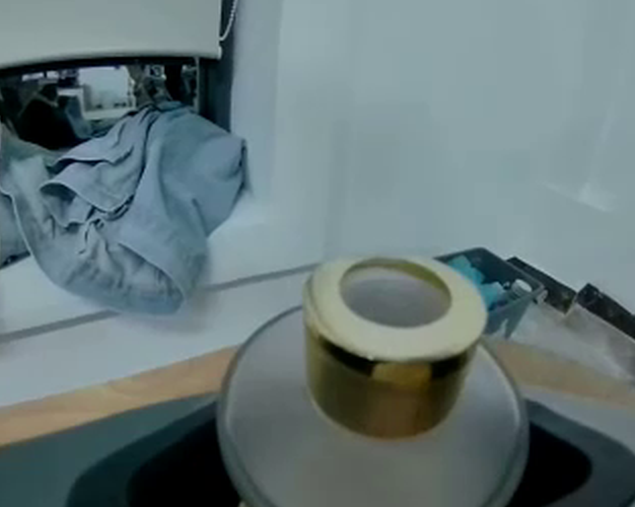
(1) How far apart are point (617,272) and point (354,76) in real space, point to point (m)? Return JSON.
Solution: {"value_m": 1.074}
(2) Let me know the depth of point (252,215). (Unit: m) Return JSON.
Solution: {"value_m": 0.459}
(3) How far is point (110,224) away from point (252,215) (m)? Return JSON.
Solution: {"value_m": 0.193}
(4) Estimate how far point (110,288) lies from point (617,65) in the physical scene. (Unit: m) Return JSON.
Solution: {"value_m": 1.370}
(5) From the camera's point of view, which is nearer: point (633,274) or point (354,76)? Return JSON.
Solution: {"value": "point (354,76)"}
(6) please estimate depth for point (110,288)
(Unit: m) Return JSON.
Solution: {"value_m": 0.362}
(7) Next: depth of point (617,272) minus depth of point (617,65). (Unit: m) Return JSON.
Solution: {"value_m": 0.157}
